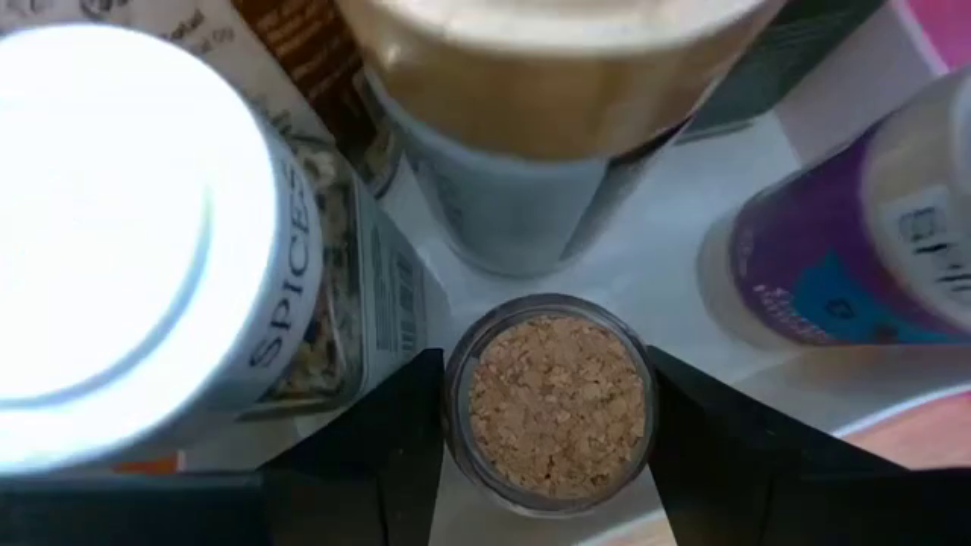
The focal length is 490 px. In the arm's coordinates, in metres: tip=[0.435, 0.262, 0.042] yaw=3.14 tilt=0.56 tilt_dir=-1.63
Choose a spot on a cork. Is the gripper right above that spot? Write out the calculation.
Cork: pixel (556, 407)
Where the gripper would land: (535, 363)
Error right in the picture ≈ 0.000 m
Error up in the picture ≈ -0.008 m
Picture right, in the arm's axes = (cos(yaw), sin(yaw)) = (cos(3.14), sin(3.14)) = (-1.000, 0.002)
Picture up, in the arm's axes = (-sin(yaw), cos(yaw)) = (-0.002, -1.000)
Move = error right · picture right + error up · picture up = 0.000 · (-1.000, 0.002) + (-0.008) · (-0.002, -1.000) = (0.000, 0.008) m
Goal = tip + move = (0.435, 0.262) + (0.000, 0.008) = (0.435, 0.270) m
Distance to move = √(0.000² + 0.008²) = 0.008 m
Lined up (within 0.02 m)? 0.008 < 0.02, so yes
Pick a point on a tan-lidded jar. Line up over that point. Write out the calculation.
Tan-lidded jar: pixel (562, 61)
Where the gripper would land: (535, 363)
Error right in the picture ≈ -0.005 m (measured in the arm's xy plane; from this camera angle, the point appears right of the landing spot)
Error up in the picture ≈ 0.026 m
Picture right, in the arm's axes = (cos(yaw), sin(yaw)) = (cos(3.14), sin(3.14)) = (-1.000, 0.002)
Picture up, in the arm's axes = (-sin(yaw), cos(yaw)) = (-0.002, -1.000)
Move = error right · picture right + error up · picture up = -0.005 · (-1.000, 0.002) + 0.026 · (-0.002, -1.000) = (0.005, -0.026) m
Goal = tip + move = (0.435, 0.262) + (0.005, -0.026) = (0.440, 0.236) m
Distance to move = √(0.005² + (-0.026)²) = 0.026 m
Lined up before moving (within 0.02 m)? 0.026 ≥ 0.02, so no
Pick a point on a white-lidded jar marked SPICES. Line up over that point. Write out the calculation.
White-lidded jar marked SPICES: pixel (105, 228)
Where the gripper would land: (535, 363)
Error right in the picture ≈ -0.050 m
Error up in the picture ≈ 0.011 m
Picture right, in the arm's axes = (cos(yaw), sin(yaw)) = (cos(3.14), sin(3.14)) = (-1.000, 0.002)
Picture up, in the arm's axes = (-sin(yaw), cos(yaw)) = (-0.002, -1.000)
Move = error right · picture right + error up · picture up = -0.050 · (-1.000, 0.002) + 0.011 · (-0.002, -1.000) = (0.050, -0.011) m
Goal = tip + move = (0.435, 0.262) + (0.050, -0.011) = (0.485, 0.251) m
Distance to move = √(0.050² + (-0.011)²) = 0.051 m
Lined up before moving (within 0.02 m)? 0.051 ≥ 0.02, so no
